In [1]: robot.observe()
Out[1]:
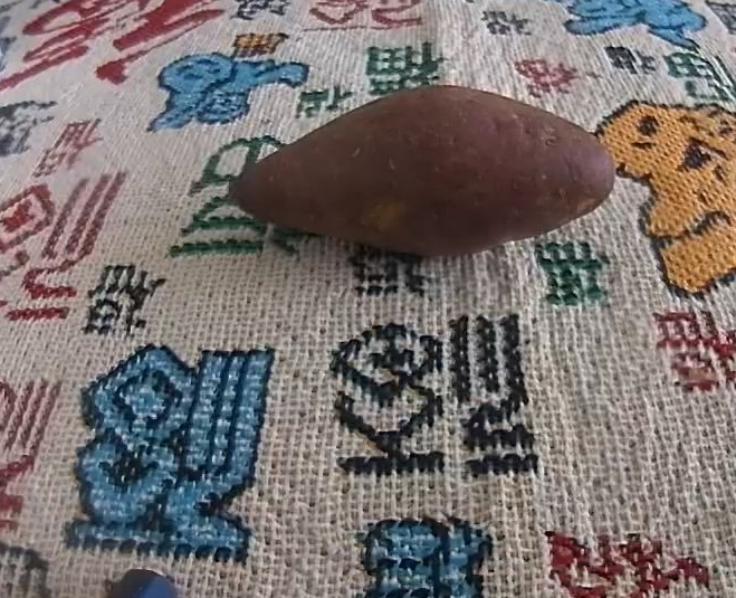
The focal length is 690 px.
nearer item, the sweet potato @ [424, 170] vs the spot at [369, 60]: sweet potato @ [424, 170]
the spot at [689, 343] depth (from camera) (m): 0.14
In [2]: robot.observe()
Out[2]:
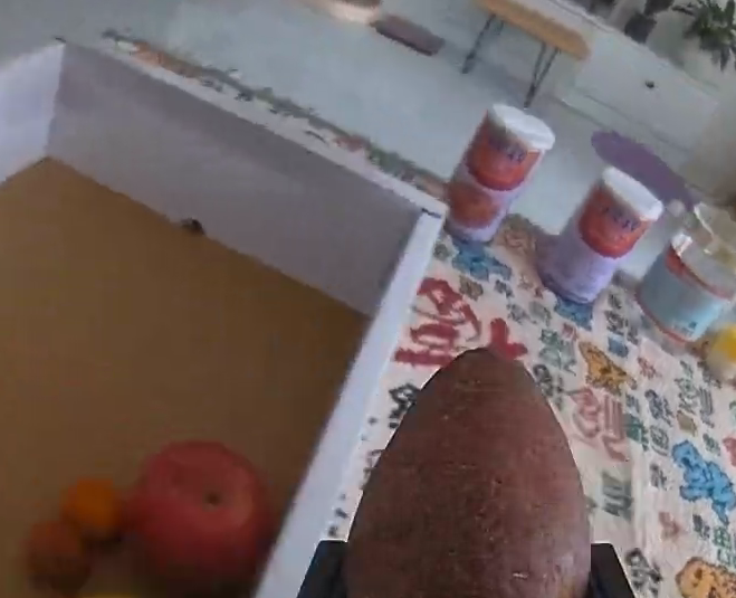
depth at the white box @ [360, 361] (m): 0.32
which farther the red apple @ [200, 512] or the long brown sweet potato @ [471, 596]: red apple
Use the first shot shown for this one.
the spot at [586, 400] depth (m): 0.13
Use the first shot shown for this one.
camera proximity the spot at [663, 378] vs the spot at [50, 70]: spot at [663, 378]
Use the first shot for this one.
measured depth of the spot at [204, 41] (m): 0.27
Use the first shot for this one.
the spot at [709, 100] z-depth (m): 0.21
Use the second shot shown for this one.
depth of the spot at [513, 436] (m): 0.11
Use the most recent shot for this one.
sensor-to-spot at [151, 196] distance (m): 0.48
